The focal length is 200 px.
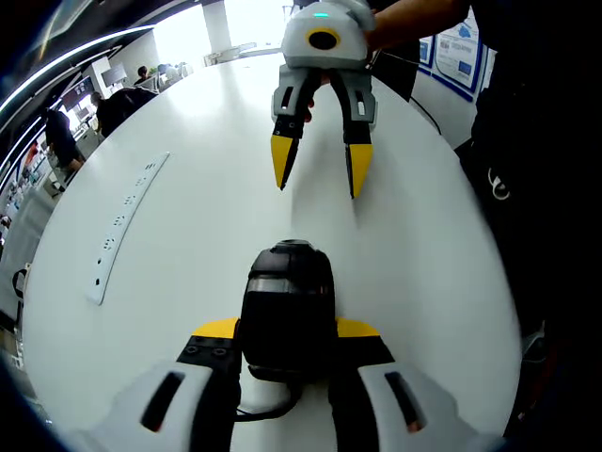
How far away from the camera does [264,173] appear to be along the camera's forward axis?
9.74 inches

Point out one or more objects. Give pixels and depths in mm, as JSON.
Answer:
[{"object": "dark case", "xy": [289, 301], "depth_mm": 74}]

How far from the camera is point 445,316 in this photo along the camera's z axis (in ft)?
0.44

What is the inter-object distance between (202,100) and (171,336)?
64.6cm

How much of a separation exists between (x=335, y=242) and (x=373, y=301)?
0.07 m

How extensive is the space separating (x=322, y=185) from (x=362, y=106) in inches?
4.15

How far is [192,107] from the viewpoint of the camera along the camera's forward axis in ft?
1.50

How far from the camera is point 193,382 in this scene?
0.04 meters

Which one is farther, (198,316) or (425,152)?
(425,152)

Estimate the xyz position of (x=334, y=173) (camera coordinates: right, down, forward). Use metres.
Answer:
(0.052, -0.070, 0.243)

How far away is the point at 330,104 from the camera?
1.250 ft

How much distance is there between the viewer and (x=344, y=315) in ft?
0.49

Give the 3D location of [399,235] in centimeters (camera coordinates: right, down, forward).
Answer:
(11.1, 0.8, 18.9)

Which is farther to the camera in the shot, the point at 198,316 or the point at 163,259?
the point at 163,259

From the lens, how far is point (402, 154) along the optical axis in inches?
10.56

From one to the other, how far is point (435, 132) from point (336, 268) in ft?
1.36

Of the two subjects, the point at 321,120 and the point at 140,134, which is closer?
the point at 321,120

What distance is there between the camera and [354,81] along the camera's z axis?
14.3cm
